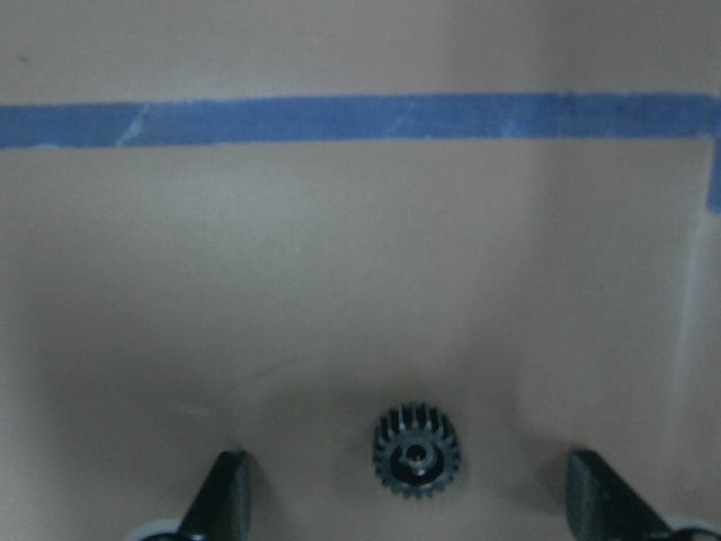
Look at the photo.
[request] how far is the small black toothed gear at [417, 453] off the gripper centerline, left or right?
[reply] right by 0.2 cm
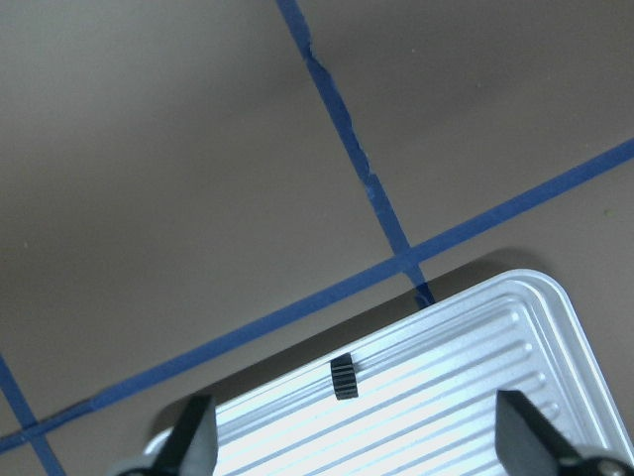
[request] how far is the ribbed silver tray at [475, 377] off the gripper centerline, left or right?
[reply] right by 7.8 cm
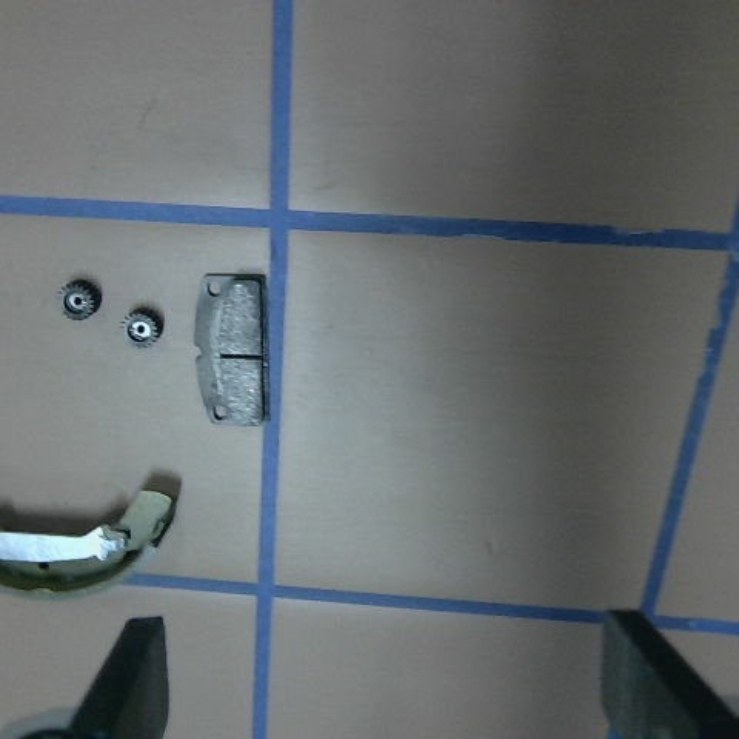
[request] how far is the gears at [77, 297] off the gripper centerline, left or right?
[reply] left by 15.3 cm
